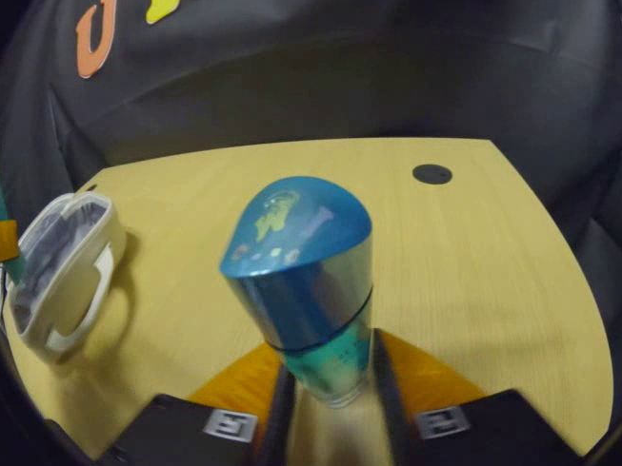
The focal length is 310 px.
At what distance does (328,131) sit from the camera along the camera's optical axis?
0.581m

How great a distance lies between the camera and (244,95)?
564 millimetres

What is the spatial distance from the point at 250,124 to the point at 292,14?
0.891ft

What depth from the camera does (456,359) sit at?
19.4 centimetres

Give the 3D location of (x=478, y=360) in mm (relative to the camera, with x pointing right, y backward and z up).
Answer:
(122, -188, -107)

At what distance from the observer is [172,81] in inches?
22.17

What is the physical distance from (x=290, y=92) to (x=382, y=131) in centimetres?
19.6

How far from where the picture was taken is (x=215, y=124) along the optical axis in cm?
62.3

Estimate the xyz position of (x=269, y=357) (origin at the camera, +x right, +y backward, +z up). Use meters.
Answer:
(-0.018, -0.123, -0.060)

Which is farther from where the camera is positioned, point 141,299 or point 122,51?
point 122,51

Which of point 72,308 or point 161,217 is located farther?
point 161,217

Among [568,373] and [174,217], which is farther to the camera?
[174,217]

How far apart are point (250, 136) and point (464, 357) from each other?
597 millimetres

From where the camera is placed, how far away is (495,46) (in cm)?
38.3

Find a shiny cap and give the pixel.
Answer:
(296, 242)

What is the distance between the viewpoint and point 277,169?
498 millimetres

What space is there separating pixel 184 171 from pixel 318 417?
21.76 inches

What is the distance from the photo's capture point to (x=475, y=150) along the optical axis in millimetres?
459
